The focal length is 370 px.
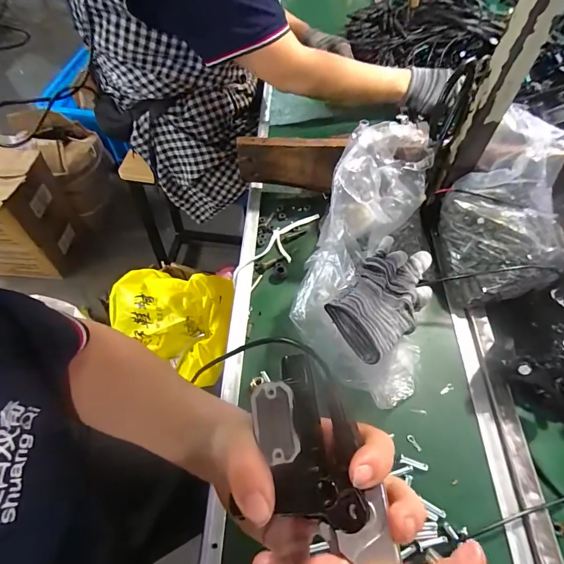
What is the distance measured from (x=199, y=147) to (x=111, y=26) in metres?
0.229

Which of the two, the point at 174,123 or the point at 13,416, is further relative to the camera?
the point at 174,123

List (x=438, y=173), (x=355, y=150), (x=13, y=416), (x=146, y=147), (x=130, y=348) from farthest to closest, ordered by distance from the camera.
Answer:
(x=146, y=147), (x=438, y=173), (x=355, y=150), (x=130, y=348), (x=13, y=416)

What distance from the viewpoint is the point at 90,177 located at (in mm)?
1344

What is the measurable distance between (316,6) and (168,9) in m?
0.732

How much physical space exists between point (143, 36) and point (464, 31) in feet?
2.118

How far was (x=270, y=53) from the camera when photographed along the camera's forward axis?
0.577 meters

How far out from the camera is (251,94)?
77.7cm

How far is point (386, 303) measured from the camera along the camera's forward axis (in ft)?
1.248

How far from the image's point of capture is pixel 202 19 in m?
0.554

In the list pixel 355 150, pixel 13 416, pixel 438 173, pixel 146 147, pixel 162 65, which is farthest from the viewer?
pixel 146 147

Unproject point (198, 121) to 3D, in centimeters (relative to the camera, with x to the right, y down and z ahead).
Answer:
(-16.3, -31.1, 71.4)

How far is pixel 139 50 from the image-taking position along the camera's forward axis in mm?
628

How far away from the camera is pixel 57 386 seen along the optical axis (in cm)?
26.7

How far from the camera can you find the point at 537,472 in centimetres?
35.0

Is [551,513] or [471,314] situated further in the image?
[471,314]

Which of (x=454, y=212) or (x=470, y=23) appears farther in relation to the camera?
(x=470, y=23)

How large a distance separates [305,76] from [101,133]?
1.172m

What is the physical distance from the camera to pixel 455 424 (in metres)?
0.381

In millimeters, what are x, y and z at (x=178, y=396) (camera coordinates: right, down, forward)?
(-76, 84, 270)

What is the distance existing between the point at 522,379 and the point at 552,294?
0.138 metres

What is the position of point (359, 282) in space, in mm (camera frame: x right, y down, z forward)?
(80, 1, 379)

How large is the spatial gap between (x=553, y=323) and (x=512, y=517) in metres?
0.223
